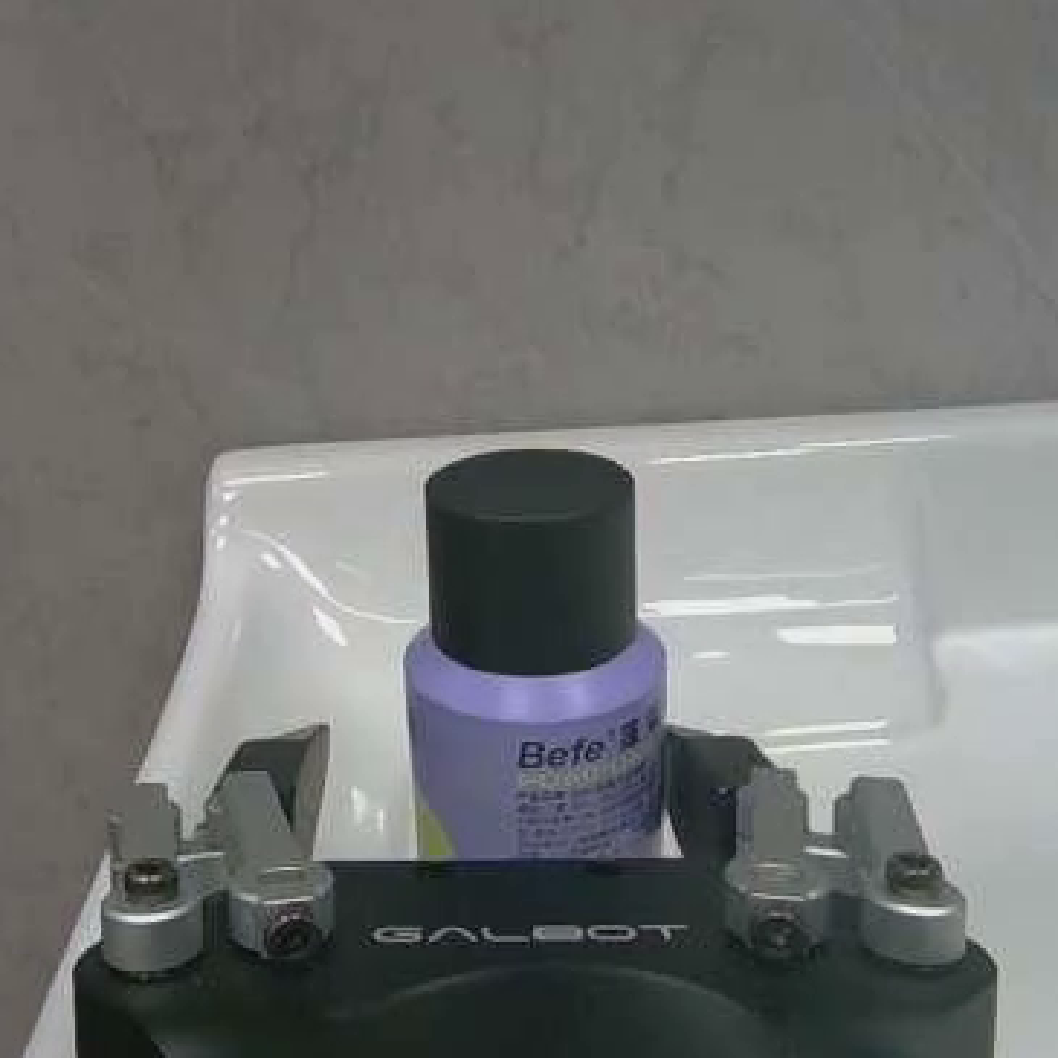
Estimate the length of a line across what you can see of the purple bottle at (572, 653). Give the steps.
Actual span ≈ 4.2 cm
Opposite edges: (407, 653), (662, 653)
Apparent span = 662 - 407 = 255 px
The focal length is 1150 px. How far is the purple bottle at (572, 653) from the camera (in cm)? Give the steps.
Depth = focal length · actual span / apparent span = 1150 · 4.2 / 255 = 18.9 cm
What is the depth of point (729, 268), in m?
0.351
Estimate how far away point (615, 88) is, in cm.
33.2
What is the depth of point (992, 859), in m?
0.282
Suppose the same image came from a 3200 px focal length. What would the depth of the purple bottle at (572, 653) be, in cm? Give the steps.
Depth = focal length · actual span / apparent span = 3200 · 4.2 / 255 = 52.7 cm
